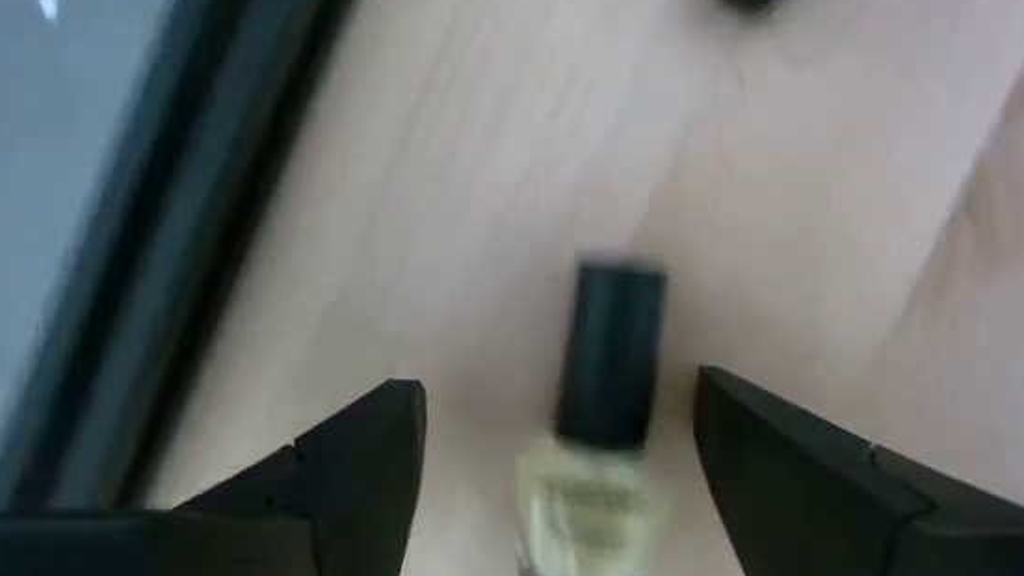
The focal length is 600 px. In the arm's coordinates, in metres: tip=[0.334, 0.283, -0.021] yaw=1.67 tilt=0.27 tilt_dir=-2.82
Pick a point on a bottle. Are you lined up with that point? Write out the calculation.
Bottle: pixel (588, 502)
Going straight down, the gripper lands at: (560, 391)
Offset right in the picture ≈ 0.004 m
Offset up in the picture ≈ -0.011 m
Picture right, in the arm's axes = (cos(yaw), sin(yaw)) = (cos(1.67), sin(1.67)) = (-0.099, 0.995)
Picture up, in the arm's axes = (-sin(yaw), cos(yaw)) = (-0.995, -0.099)
Move = offset right × picture right + offset up × picture up = 0.004 × (-0.099, 0.995) + (-0.011) × (-0.995, -0.099) = (0.011, 0.005) m
New position = tip + move = (0.334, 0.283) + (0.011, 0.005) = (0.345, 0.288) m
Distance to move = √(0.011² + 0.005²) = 0.012 m
Lined up (within 0.02 m)? 0.012 < 0.02, so yes
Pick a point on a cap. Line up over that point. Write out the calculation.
Cap: pixel (608, 374)
Going straight down, the gripper lands at: (560, 391)
Offset right in the picture ≈ 0.007 m
Offset up in the picture ≈ 0.008 m
Picture right, in the arm's axes = (cos(yaw), sin(yaw)) = (cos(1.67), sin(1.67)) = (-0.099, 0.995)
Picture up, in the arm's axes = (-sin(yaw), cos(yaw)) = (-0.995, -0.099)
Move = offset right × picture right + offset up × picture up = 0.007 × (-0.099, 0.995) + 0.008 × (-0.995, -0.099) = (-0.009, 0.006) m
New position = tip + move = (0.334, 0.283) + (-0.009, 0.006) = (0.325, 0.289) m
Distance to move = √((-0.009)² + 0.006²) = 0.011 m
Lined up before the move (within 0.02 m)? 0.011 < 0.02, so yes
